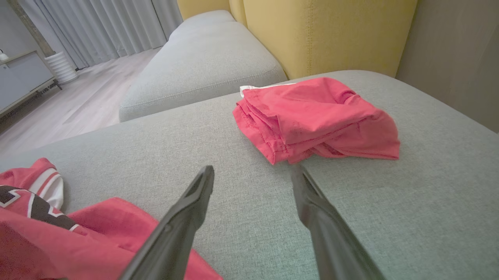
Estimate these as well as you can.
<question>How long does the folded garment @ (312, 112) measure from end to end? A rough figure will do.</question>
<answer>I make the folded garment @ (312, 112) about 17 cm.</answer>
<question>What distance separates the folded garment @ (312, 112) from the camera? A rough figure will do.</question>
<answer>19 cm or so.</answer>
